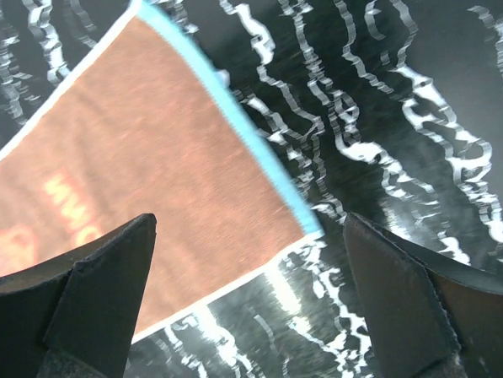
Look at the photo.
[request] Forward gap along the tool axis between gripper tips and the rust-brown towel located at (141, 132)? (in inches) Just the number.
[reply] 6.0
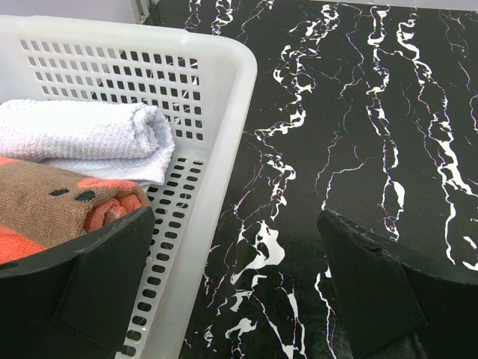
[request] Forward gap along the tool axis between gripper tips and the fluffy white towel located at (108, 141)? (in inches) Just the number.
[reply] 3.6
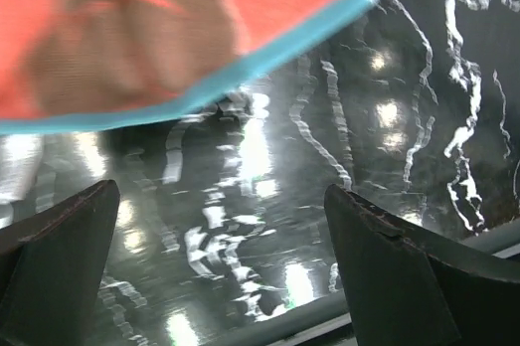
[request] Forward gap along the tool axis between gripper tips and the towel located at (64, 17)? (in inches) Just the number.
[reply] 2.8
